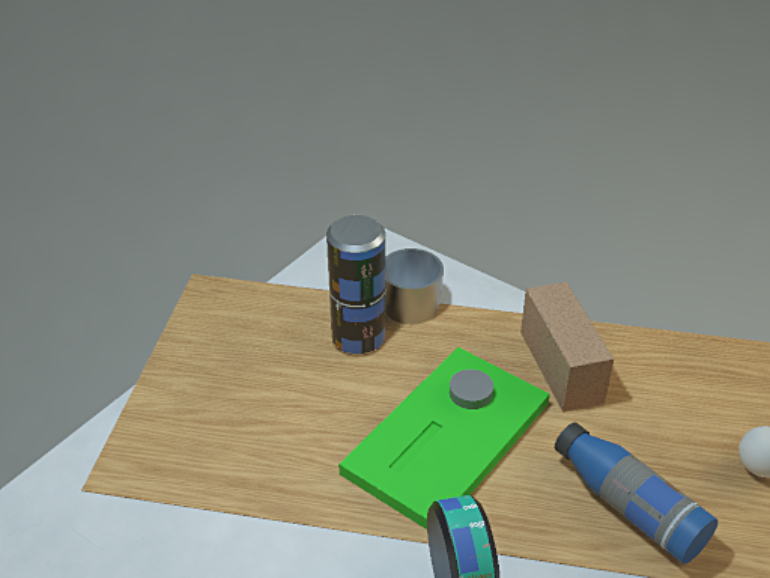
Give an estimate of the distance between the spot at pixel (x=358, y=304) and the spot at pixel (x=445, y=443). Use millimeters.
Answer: 151 mm
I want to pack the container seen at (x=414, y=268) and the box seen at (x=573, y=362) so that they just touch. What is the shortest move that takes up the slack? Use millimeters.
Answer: 83 mm
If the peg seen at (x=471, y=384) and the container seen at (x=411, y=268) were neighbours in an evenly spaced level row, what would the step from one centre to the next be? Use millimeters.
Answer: 144 mm
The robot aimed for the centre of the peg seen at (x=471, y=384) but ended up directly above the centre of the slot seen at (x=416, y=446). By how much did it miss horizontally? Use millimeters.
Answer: 80 mm
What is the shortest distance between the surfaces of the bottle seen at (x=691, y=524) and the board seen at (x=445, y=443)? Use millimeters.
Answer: 37 mm
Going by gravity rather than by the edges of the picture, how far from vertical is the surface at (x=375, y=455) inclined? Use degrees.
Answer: 90 deg
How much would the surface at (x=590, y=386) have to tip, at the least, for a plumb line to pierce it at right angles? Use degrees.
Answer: 90 deg
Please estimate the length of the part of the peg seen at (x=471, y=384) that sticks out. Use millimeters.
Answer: 11 mm
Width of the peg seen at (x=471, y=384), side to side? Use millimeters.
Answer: 39 mm
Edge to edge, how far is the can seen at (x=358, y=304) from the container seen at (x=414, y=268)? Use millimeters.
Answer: 12 mm
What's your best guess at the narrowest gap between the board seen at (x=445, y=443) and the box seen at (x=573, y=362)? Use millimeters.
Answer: 9 mm
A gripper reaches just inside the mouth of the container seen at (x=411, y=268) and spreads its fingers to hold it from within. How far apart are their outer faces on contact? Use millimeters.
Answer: 57 mm
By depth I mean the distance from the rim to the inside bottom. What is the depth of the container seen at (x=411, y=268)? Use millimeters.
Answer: 46 mm
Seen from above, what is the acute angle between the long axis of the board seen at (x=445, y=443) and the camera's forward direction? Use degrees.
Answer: 38 deg
